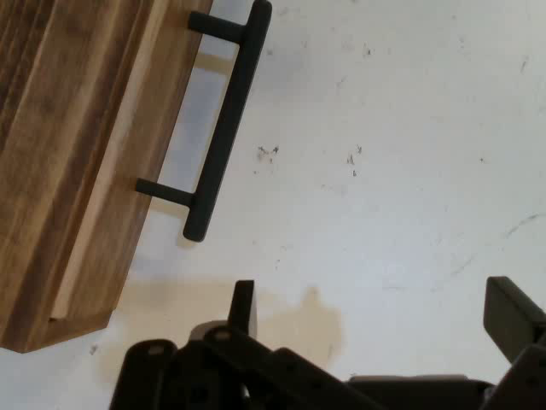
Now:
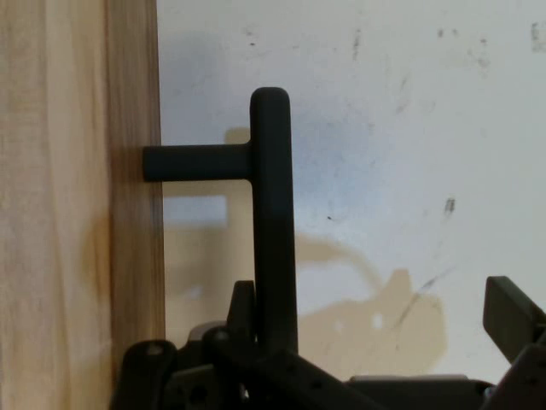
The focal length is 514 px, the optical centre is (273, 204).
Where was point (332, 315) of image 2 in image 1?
[468, 214]
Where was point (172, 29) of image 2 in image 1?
[420, 25]
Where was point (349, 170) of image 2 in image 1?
[502, 133]
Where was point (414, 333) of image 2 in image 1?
[515, 241]
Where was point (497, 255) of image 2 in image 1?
out of view
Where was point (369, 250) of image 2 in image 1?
[501, 184]
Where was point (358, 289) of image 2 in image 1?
[488, 204]
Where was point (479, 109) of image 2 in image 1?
out of view
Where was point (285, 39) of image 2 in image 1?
[484, 49]
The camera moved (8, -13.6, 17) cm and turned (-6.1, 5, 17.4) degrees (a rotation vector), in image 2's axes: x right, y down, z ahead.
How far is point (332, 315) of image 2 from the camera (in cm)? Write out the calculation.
Same point in image 1: (468, 214)
Lens distortion: small
Without the rotation = (468, 214) rotated by (6.1, -5, -17.4) degrees = (406, 109)
Shift in y = 109 - 315 = -206 px
Pixels from centre = 109 - 204 = -95 px
Depth = (focal length * move down - pixels from centre * move ahead) / shift = (514 * (-13.6) - (-95) * 17) / (-206) = (-6990.4 - (-1615)) / (-206) = -5375.4 / (-206) = 26.1 cm
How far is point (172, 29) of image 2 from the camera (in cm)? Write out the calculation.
Same point in image 1: (420, 25)
Lens distortion: small
Without the rotation = (420, 25) rotated by (6.1, -5, -17.4) degrees = (309, -65)
Shift in x = 309 - 172 = 137 px
Pixels from centre = 309 - 273 = 36 px
Depth = (focal length * move right - pixels from centre * move ahead) / shift = (514 * 8 - 36 * 17) / 137 = (4112 - 612) / 137 = 3500 / 137 = 25.5 cm
